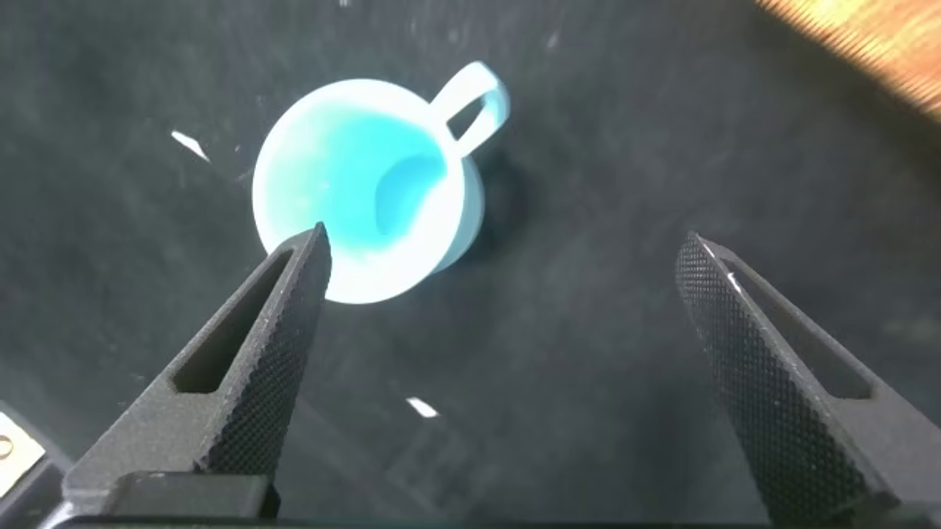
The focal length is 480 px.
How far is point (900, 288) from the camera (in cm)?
22.6
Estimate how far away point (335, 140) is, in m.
0.194
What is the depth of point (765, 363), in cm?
8.9
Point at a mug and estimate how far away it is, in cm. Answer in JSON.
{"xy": [363, 168], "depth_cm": 23.5}
